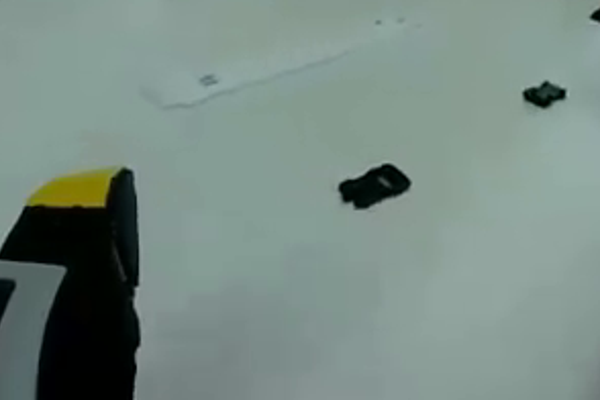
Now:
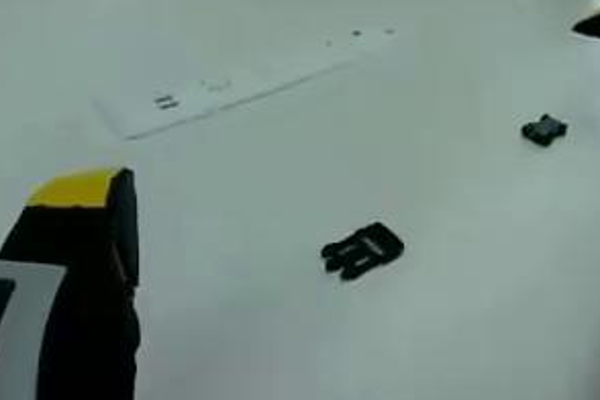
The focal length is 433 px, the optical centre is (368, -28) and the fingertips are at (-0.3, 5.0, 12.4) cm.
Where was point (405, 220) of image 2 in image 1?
[411, 166]
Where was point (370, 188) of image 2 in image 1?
[380, 143]
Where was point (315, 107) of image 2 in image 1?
[333, 81]
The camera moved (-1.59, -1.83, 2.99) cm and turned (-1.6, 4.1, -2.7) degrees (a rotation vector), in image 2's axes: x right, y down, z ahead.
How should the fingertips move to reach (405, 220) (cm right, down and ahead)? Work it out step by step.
In image 1: (411, 166)
Lens distortion: too large to triangulate
Estimated depth: about 17.7 cm
Right of the camera: about 1.7 cm
Down from the camera: about 11.5 cm
Offset = (right, down, depth) - fingertips = (1.7, 11.5, 17.7) - (-0.3, 5.0, 12.4) = (2.0, 6.5, 5.3) cm
If I closed now, would that point be between the fingertips? no
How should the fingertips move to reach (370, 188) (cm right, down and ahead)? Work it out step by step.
In image 1: (380, 143)
Lens distortion: too large to triangulate
Estimated depth: about 19.9 cm
Right of the camera: about 0.1 cm
Down from the camera: about 10.9 cm
Offset = (right, down, depth) - fingertips = (0.1, 10.9, 19.9) - (-0.3, 5.0, 12.4) = (0.4, 5.9, 7.5) cm
If I closed now, would that point be between the fingertips? no
